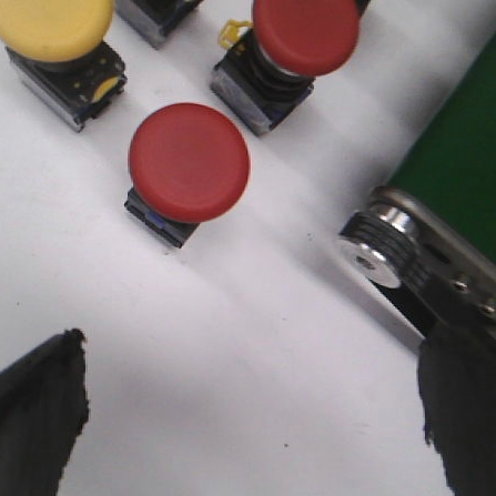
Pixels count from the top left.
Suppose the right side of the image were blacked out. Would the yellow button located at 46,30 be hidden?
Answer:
no
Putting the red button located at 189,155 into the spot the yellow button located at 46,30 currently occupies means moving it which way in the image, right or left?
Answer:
left
